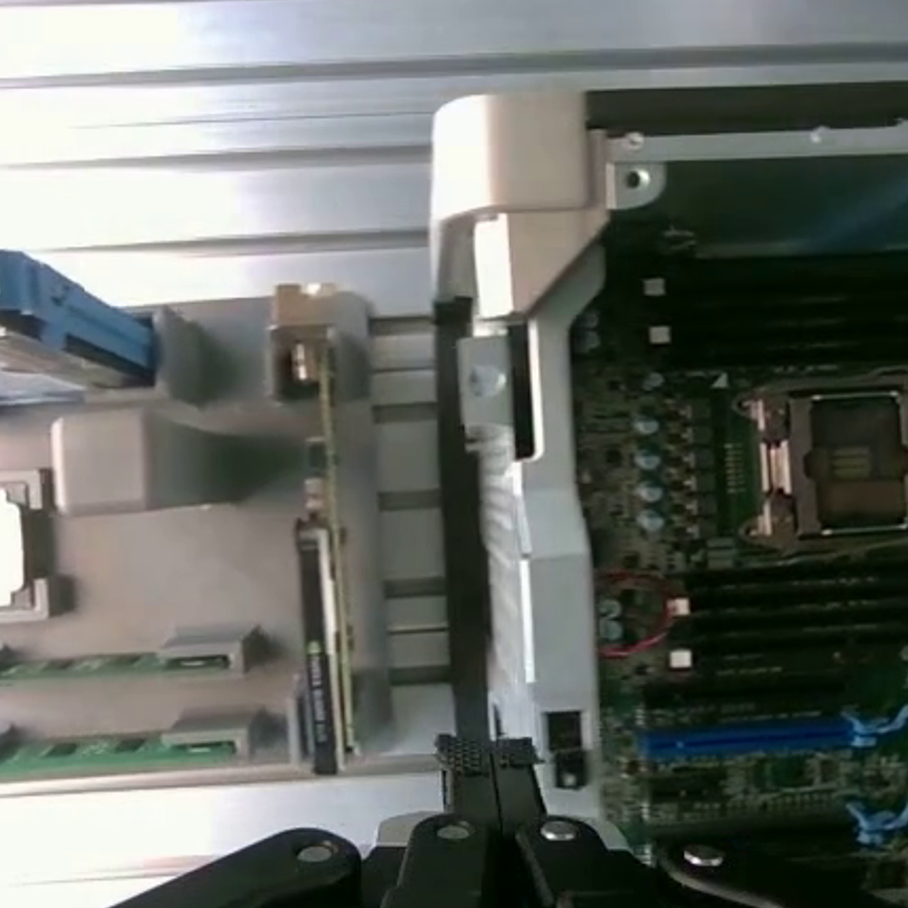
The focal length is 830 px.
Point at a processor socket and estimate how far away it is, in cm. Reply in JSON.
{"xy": [854, 469], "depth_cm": 36.2}
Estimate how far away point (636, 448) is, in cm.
36.2
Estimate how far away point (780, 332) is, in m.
0.363
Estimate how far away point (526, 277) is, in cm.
21.6
